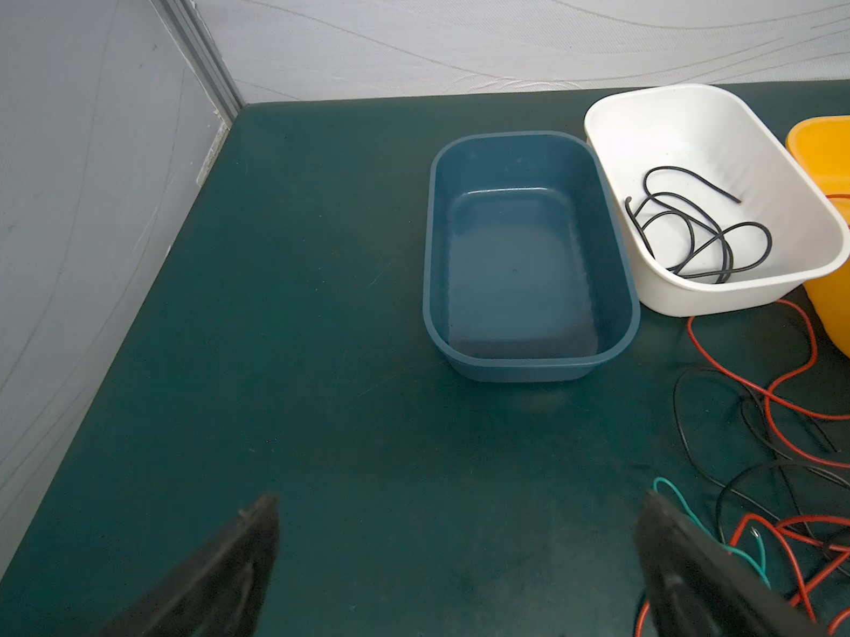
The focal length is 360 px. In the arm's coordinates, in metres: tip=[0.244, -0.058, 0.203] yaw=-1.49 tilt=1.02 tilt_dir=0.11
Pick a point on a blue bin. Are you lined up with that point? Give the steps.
Blue bin: at (531, 294)
Going straight down, the gripper lands at: (466, 541)
Gap right in the picture ≈ 0.069 m
Gap up in the picture ≈ 0.192 m
Picture right, in the arm's axes = (cos(yaw), sin(yaw)) = (cos(-1.49), sin(-1.49)) = (0.081, -0.997)
Picture up, in the arm's axes = (-sin(yaw), cos(yaw)) = (0.997, 0.081)
Move = gap right · picture right + gap up · picture up = 0.069 · (0.081, -0.997) + 0.192 · (0.997, 0.081) = (0.197, -0.053) m
Target = tip + move = (0.244, -0.058) + (0.197, -0.053) = (0.441, -0.111) m
Length of the move = √(0.197² + (-0.053)²) = 0.204 m
Lined up (within 0.02 m)? 0.204 ≥ 0.02, so no
